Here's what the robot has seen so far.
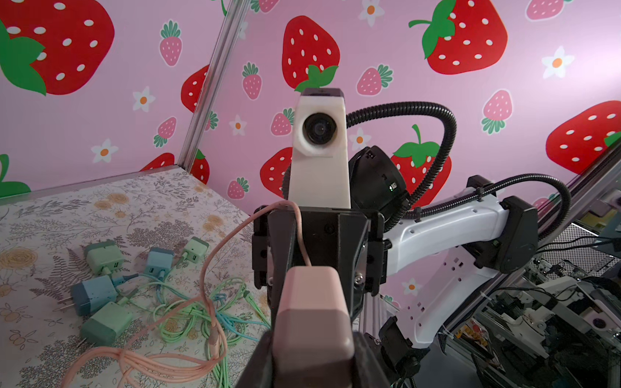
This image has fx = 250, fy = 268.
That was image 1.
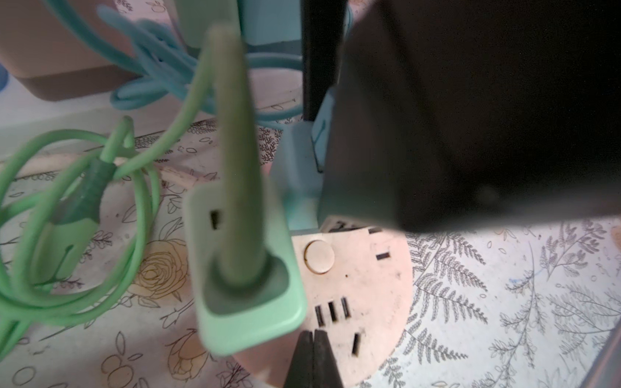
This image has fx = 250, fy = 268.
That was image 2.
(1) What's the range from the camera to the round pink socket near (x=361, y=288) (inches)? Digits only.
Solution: 4.5
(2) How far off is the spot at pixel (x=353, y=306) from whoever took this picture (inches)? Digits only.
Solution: 4.3
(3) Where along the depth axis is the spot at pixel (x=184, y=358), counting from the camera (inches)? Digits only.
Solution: 4.3
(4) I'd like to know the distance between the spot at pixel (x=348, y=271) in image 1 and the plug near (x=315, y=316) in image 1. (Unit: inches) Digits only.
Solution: 2.4
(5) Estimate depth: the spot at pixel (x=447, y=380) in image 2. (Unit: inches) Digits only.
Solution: 5.4
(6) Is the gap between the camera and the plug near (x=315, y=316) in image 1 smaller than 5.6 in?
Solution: Yes.
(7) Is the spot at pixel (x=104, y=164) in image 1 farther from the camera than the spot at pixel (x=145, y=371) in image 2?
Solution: Yes.
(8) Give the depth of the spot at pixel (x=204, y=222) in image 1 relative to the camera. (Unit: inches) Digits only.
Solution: 26.1
